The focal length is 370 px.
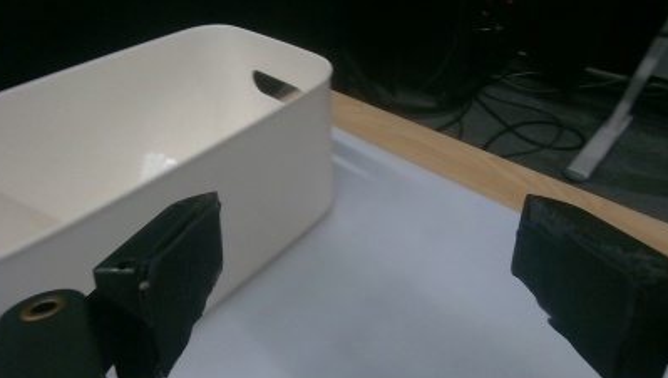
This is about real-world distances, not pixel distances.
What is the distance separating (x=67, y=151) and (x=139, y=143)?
61 mm

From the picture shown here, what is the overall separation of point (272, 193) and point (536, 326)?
0.726ft

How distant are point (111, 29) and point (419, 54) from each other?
106.2 centimetres

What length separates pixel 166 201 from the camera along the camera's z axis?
20.1 centimetres

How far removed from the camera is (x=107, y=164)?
34.4 centimetres

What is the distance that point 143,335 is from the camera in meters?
0.063

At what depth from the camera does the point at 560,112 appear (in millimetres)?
1583

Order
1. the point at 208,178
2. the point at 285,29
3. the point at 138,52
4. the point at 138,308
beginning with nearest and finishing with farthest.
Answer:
the point at 138,308
the point at 208,178
the point at 138,52
the point at 285,29

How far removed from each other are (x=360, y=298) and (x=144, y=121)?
0.871 ft

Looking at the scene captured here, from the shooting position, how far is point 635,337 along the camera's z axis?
6.1 cm

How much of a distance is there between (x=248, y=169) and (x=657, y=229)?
392 mm

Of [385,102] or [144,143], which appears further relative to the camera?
[385,102]

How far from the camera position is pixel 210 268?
84 mm

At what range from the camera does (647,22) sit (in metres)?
1.481

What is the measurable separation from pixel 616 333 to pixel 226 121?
1.320 feet

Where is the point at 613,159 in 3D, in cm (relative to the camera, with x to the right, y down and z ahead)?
(103.4, -10.8, 134.7)

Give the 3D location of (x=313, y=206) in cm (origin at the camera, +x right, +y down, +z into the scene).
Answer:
(-1.8, 1.6, 32.6)

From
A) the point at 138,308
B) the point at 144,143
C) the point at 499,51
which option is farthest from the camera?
the point at 499,51

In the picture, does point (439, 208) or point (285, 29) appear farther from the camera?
point (285, 29)

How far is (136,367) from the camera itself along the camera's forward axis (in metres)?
0.065

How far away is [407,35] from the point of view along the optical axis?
4.565 ft

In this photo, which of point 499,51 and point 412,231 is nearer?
point 412,231

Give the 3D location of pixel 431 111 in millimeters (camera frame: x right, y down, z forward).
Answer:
(436, -350, 1643)
